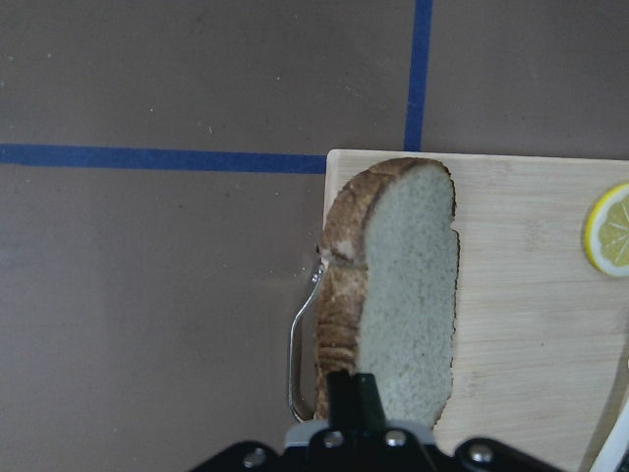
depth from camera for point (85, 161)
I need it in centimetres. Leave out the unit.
21.8

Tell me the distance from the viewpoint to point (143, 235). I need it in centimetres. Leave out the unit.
23.2

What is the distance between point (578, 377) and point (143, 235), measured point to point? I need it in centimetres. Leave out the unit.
28.0

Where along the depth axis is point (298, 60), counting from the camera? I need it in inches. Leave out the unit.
9.0

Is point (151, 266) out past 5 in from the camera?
Yes

